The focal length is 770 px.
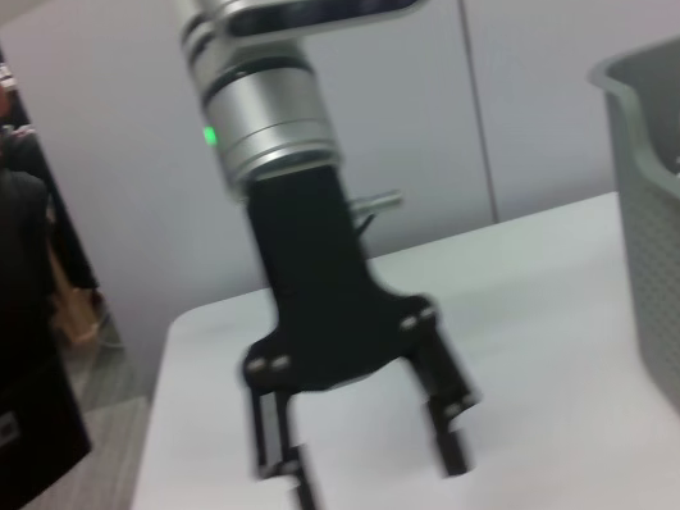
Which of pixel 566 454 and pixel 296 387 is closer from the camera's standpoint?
pixel 296 387

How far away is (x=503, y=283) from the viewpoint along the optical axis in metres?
0.627

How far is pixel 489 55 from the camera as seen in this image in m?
0.684

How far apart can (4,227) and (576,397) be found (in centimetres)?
45.1

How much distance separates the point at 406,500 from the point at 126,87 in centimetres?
42.5

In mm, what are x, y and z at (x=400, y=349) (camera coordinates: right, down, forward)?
(27, 42, 350)

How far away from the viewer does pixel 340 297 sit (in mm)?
342

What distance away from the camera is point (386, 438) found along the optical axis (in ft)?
1.626

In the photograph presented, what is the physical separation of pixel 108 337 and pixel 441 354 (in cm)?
211.4

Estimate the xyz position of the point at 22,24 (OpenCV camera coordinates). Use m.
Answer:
(-0.262, -0.190, 0.645)

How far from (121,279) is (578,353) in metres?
0.431

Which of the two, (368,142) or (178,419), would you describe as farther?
(368,142)

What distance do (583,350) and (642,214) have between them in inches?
5.59

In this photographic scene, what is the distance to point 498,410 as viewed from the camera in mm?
492

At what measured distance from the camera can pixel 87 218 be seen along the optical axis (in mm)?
715

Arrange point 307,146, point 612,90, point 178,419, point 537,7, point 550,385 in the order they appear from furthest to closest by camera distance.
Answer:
point 537,7, point 178,419, point 550,385, point 612,90, point 307,146

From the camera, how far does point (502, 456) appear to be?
1.491 ft

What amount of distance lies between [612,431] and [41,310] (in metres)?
0.473

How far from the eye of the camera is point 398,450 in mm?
483

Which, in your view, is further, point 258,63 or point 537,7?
point 537,7

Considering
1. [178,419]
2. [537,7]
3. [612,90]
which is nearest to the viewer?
[612,90]

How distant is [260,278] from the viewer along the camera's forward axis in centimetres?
75.4

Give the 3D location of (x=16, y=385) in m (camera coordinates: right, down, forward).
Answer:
(-0.277, 0.111, 0.673)
